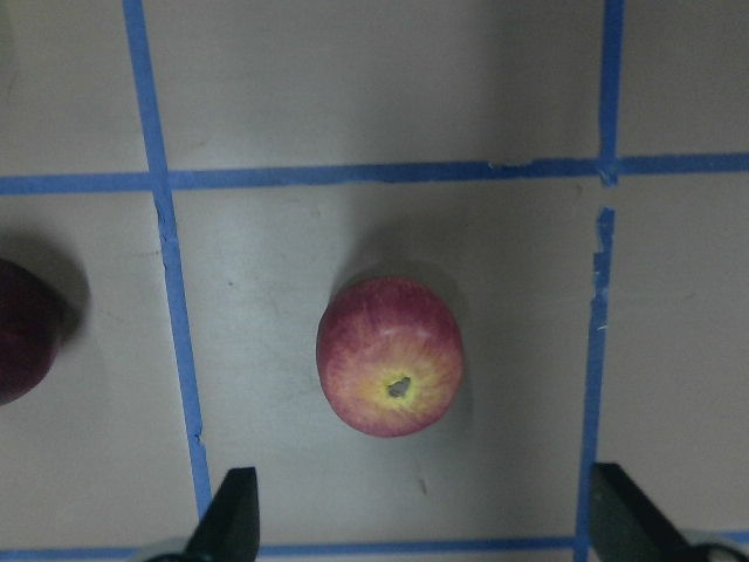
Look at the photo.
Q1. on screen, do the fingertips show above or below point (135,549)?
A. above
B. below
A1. A

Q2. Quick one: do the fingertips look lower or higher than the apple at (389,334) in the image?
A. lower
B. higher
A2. A

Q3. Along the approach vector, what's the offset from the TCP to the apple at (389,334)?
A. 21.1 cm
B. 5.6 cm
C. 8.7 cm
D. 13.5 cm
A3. C

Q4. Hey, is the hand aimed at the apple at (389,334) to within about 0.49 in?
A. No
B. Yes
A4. A

